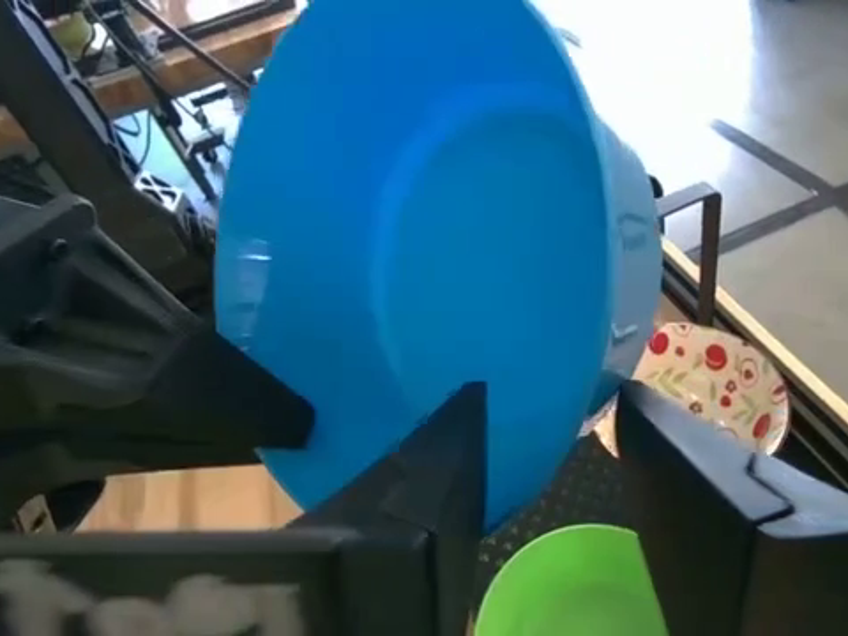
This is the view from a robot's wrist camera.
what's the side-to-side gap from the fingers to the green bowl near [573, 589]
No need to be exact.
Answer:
Right 1 in
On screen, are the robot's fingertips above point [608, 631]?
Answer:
Yes
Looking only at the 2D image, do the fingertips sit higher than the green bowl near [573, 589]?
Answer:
Yes
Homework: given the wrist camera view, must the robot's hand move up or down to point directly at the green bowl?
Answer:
Down
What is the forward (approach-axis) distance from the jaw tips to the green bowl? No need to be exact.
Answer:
Approximately 6 in
